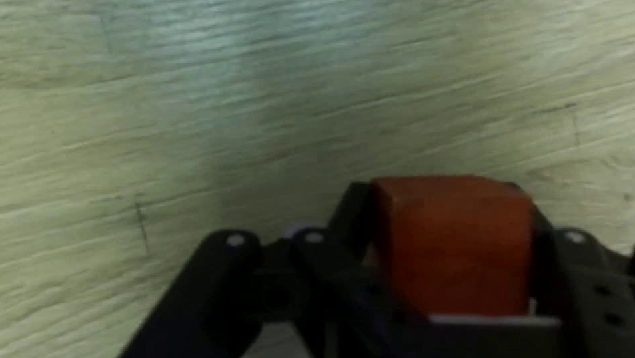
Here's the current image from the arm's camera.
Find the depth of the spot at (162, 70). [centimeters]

Approximately 16.0 centimeters.

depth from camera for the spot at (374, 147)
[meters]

I'd say 0.169 meters.

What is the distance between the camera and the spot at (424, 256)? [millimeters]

Looks like 131 millimeters.

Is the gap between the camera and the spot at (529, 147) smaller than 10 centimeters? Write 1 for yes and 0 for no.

0

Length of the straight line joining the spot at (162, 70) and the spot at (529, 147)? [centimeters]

Approximately 12.9 centimeters.

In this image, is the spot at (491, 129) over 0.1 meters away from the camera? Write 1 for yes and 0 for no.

1

